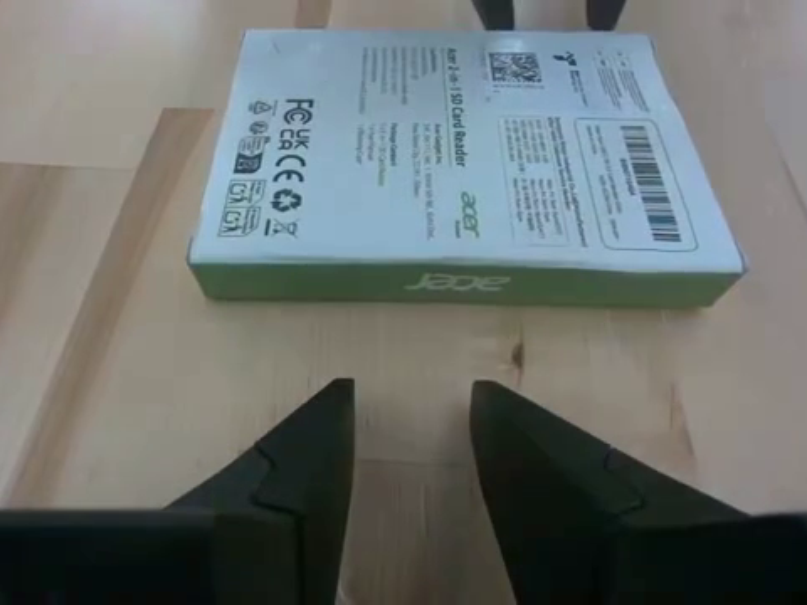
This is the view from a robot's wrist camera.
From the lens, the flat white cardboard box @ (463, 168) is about 11.8cm away.
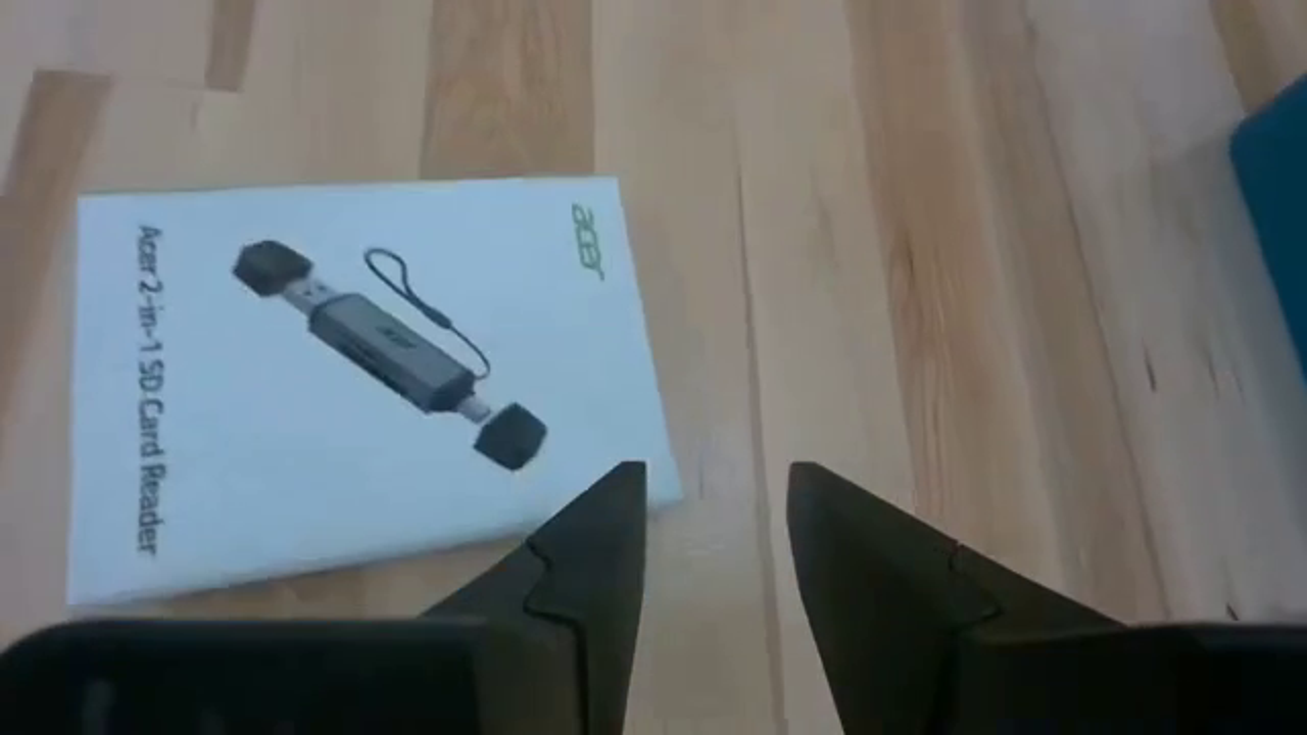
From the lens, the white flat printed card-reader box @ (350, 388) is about 14.1cm away.
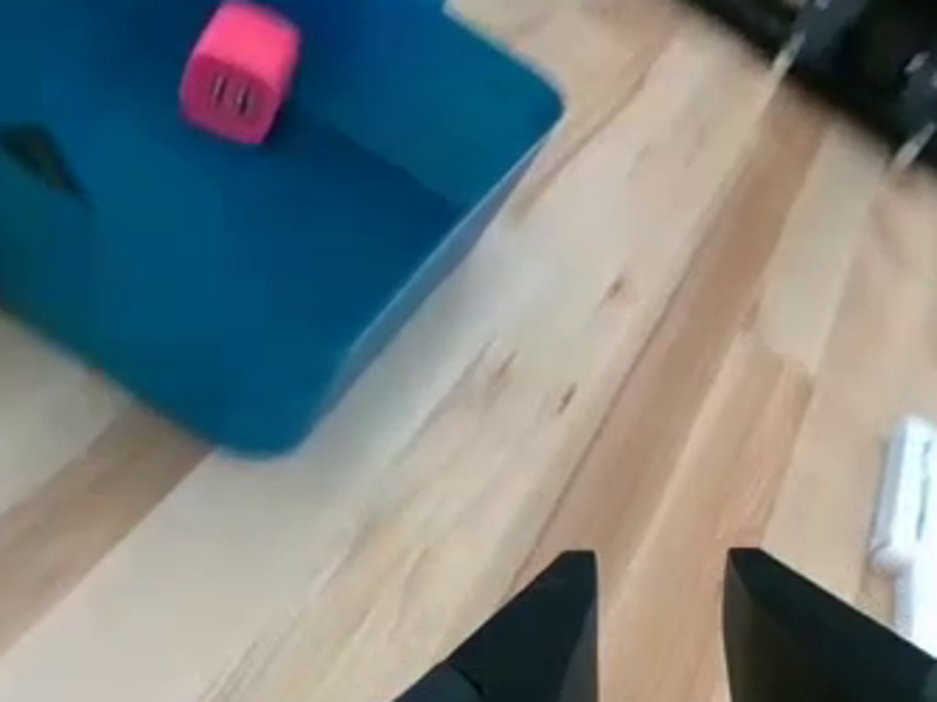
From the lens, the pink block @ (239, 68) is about 32.8cm away.
